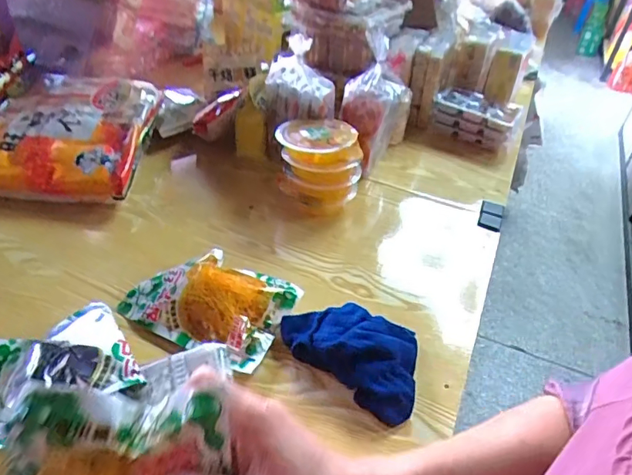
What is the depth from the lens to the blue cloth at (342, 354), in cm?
62.9
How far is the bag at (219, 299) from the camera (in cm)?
69.1
